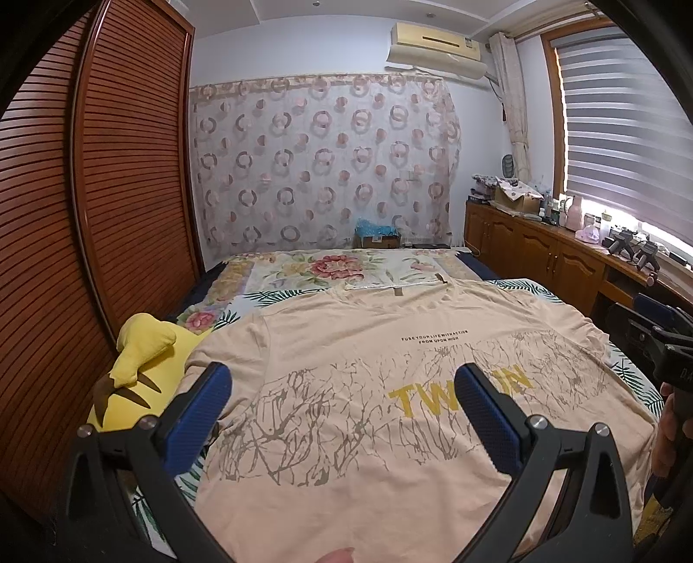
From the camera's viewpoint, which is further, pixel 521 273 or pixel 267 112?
pixel 267 112

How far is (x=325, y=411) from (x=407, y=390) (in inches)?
3.64

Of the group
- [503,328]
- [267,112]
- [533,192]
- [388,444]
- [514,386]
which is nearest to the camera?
[388,444]

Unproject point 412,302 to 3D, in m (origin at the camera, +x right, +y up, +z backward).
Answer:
(0.121, -0.025, -0.457)

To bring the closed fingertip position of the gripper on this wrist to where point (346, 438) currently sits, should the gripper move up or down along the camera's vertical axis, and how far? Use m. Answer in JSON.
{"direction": "down", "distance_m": 0.104}

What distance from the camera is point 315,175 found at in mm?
2001

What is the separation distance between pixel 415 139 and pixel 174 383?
2.267 metres

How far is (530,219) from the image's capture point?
4.854 ft

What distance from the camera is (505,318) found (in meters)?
0.395

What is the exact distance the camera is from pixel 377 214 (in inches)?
85.71

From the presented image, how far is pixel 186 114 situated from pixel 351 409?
1444 mm

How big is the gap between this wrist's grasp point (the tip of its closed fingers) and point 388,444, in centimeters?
13.7

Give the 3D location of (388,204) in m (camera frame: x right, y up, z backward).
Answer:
(0.379, 0.704, -2.149)

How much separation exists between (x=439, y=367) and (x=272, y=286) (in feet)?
3.153

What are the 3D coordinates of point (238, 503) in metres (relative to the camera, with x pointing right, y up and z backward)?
(-0.085, -0.174, -0.149)

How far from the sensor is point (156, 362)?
0.436 m

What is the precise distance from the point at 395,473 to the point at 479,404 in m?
0.148

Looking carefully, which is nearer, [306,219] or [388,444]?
[388,444]

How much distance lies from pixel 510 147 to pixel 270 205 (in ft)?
7.341

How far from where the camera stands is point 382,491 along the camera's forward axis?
0.164 metres

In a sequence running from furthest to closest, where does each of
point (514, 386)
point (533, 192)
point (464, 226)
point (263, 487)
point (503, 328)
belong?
point (464, 226) > point (533, 192) > point (503, 328) > point (514, 386) > point (263, 487)

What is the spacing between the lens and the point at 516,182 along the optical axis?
1760 millimetres

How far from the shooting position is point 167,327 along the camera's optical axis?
0.481 m

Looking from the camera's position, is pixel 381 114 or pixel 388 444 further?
pixel 381 114

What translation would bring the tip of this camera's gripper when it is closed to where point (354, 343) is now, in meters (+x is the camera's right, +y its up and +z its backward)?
(0.015, -0.040, -0.224)

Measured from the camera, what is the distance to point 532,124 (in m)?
1.493

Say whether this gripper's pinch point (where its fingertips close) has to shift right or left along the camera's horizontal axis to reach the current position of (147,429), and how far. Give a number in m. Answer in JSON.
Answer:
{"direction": "left", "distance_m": 0.060}
